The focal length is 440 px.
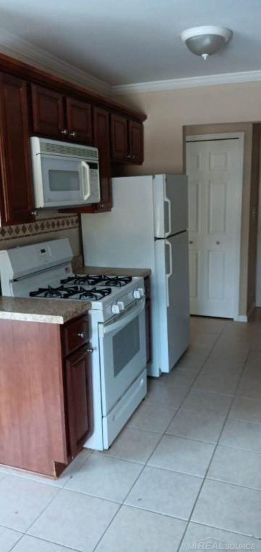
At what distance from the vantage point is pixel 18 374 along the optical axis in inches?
89.2

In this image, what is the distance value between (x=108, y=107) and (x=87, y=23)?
31.5 inches

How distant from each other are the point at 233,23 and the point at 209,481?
248 cm

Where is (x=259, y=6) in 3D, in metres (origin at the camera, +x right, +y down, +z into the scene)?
(0.65, -1.36, 2.21)

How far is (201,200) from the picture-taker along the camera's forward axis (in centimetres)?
486

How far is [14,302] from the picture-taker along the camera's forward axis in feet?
7.87

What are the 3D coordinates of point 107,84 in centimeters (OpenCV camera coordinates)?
(-20, -162, 372)

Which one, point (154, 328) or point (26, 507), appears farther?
point (154, 328)

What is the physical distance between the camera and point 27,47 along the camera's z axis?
273 cm

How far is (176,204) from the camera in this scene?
3424 millimetres

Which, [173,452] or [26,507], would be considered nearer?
[26,507]

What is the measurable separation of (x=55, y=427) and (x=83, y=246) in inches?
64.9

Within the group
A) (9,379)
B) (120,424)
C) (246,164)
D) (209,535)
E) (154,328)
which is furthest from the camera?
(246,164)

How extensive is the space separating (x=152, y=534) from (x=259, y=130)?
4.19 m

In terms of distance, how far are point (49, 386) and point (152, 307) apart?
4.37 feet

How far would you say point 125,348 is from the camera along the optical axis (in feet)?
9.09

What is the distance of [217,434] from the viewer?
2.70 m

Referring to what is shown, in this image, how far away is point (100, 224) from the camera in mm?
3445

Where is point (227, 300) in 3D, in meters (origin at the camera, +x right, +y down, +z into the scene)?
(1.10, 0.28, 4.95)

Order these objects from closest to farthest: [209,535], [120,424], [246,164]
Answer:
1. [209,535]
2. [120,424]
3. [246,164]

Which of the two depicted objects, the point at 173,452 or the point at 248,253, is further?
the point at 248,253

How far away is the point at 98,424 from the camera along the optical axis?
2.53 metres

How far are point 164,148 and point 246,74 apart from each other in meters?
0.87
